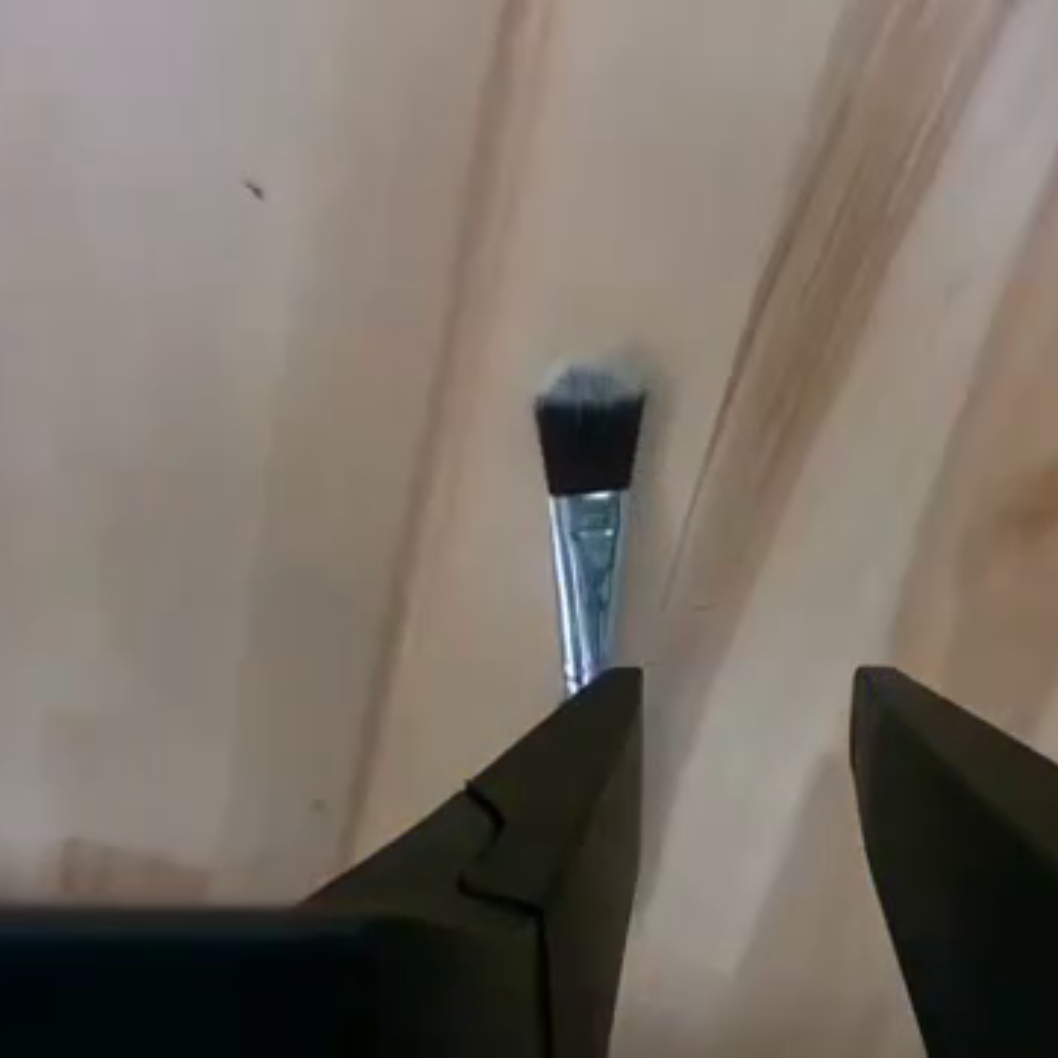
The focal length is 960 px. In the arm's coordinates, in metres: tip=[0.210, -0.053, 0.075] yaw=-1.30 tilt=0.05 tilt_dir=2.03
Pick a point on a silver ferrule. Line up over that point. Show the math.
Silver ferrule: pixel (586, 515)
Going straight down, the gripper lands at: (744, 477)
Gap right in the image: about -0.031 m
Gap up in the image: about -0.006 m
Image right, in the arm's axes = (cos(yaw), sin(yaw)) = (cos(-1.30), sin(-1.30)) = (0.267, -0.964)
Image up, in the arm's axes = (-sin(yaw), cos(yaw)) = (0.964, 0.267)
Move = gap right * image right + gap up * image up = -0.031 * (0.267, -0.964) + (-0.006) * (0.964, 0.267) = (-0.014, 0.028) m
New position = tip + move = (0.210, -0.053) + (-0.014, 0.028) = (0.196, -0.025) m
Length of the move = sqrt((-0.014)^2 + 0.028^2) = 0.031 m
Lined up before the move (within 0.02 m)? 0.031 >= 0.02, so no
